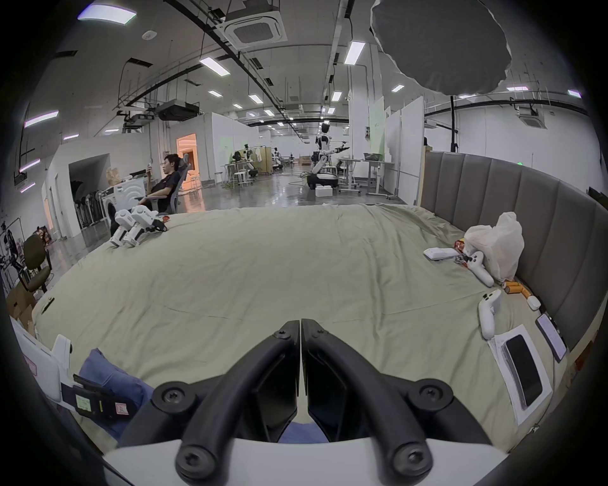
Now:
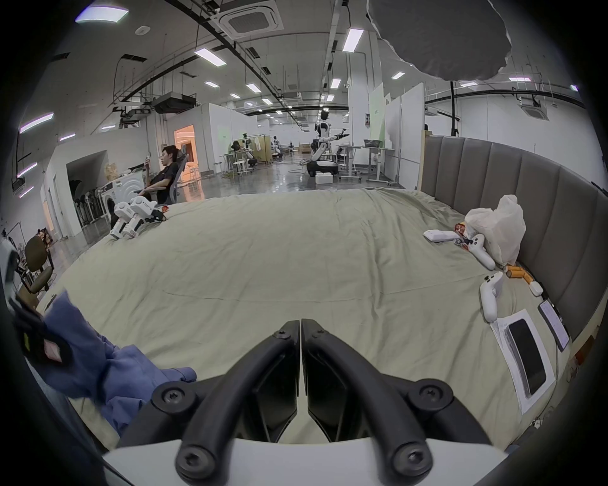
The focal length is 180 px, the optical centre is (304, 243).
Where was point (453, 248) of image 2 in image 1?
[452, 266]
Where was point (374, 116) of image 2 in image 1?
[374, 129]
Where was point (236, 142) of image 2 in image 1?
[237, 153]
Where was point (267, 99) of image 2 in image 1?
[269, 110]
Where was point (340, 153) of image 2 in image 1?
[340, 166]
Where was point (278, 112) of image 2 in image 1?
[280, 123]
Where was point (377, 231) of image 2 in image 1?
[378, 250]
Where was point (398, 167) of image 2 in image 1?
[398, 181]
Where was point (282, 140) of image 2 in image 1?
[283, 152]
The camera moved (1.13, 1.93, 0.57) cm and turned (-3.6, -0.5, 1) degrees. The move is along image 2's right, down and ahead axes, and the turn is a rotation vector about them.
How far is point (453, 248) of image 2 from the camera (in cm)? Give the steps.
In image 1: (452, 266)
Lens distortion: too large to triangulate
Depth ~ 40.4 cm
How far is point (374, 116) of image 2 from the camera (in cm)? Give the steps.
In image 1: (374, 129)
Lens distortion: too large to triangulate
Depth ~ 317.8 cm
